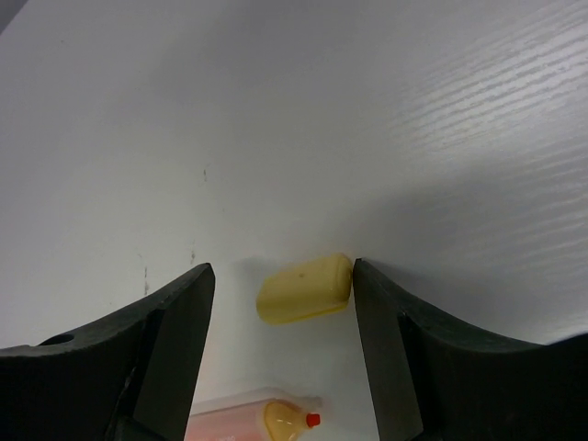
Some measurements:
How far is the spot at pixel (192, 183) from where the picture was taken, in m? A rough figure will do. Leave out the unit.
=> 0.18
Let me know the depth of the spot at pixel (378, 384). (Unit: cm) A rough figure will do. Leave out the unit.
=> 10
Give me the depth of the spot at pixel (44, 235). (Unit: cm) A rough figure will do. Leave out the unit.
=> 25
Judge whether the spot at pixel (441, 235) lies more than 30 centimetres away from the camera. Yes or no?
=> no
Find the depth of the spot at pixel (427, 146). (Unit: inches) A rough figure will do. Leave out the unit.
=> 5
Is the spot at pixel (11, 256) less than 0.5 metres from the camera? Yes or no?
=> yes
